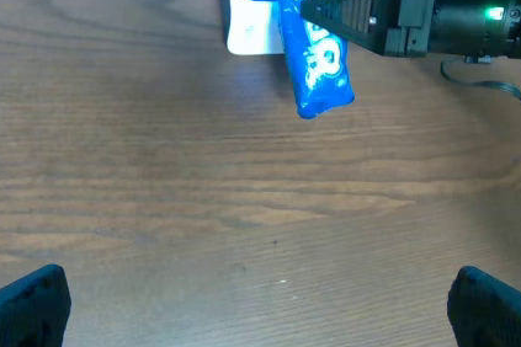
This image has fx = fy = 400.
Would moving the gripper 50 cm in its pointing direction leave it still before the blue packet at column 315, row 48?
no
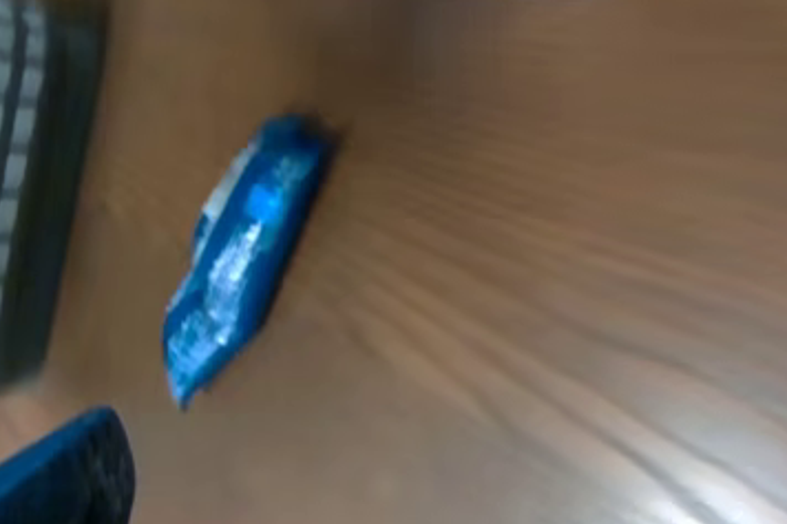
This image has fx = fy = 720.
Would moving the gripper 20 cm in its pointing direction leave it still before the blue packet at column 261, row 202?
yes
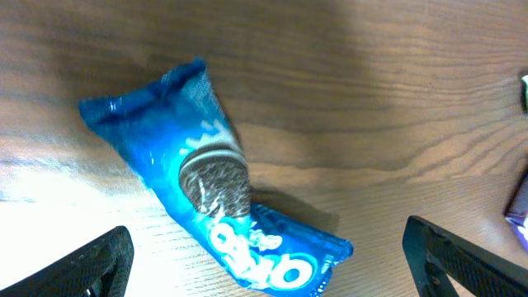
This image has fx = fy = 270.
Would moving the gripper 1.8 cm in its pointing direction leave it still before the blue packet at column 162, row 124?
yes
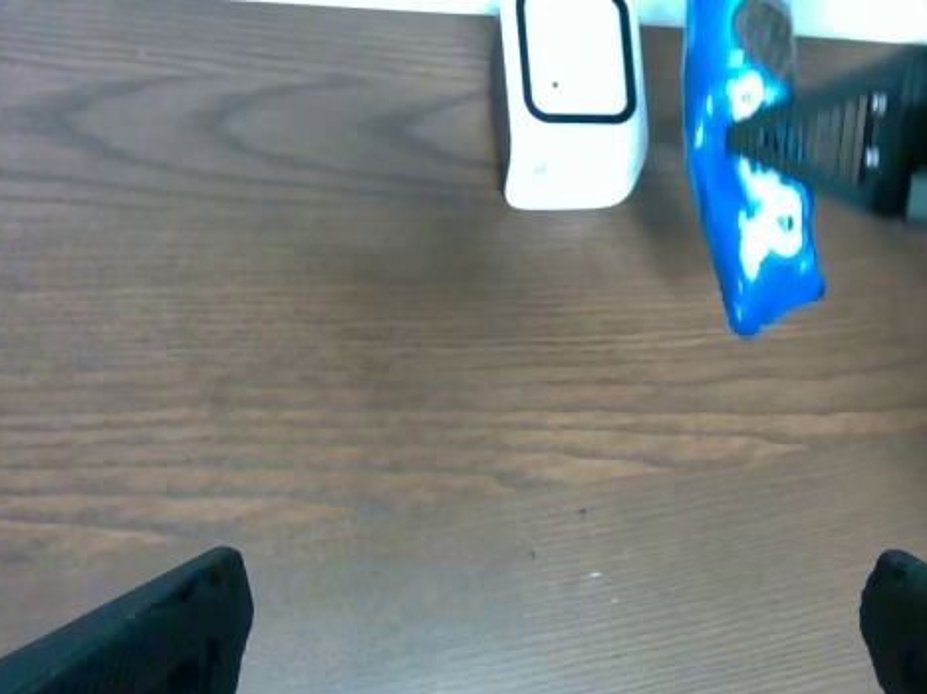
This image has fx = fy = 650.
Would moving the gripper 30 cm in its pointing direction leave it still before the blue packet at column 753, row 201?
no
